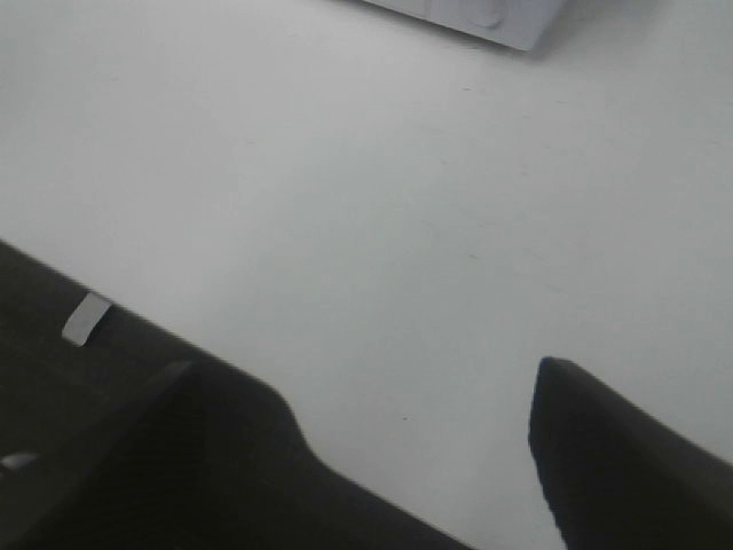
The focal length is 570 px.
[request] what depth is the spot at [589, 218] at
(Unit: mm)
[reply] 402 mm
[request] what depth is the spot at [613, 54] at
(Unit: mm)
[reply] 468 mm
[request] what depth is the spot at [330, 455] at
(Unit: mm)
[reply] 342 mm
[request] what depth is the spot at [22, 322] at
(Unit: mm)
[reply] 398 mm
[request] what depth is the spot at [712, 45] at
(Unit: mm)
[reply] 464 mm
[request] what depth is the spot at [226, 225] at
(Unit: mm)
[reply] 422 mm
